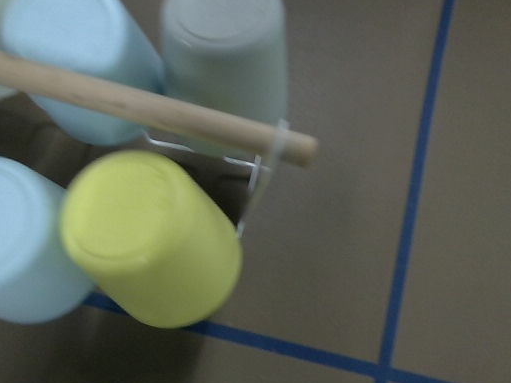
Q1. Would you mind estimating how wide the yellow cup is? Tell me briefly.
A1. Around 5.8 centimeters across.

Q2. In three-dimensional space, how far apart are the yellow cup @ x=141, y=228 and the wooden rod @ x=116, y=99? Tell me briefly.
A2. About 5.2 centimeters, straight-line.

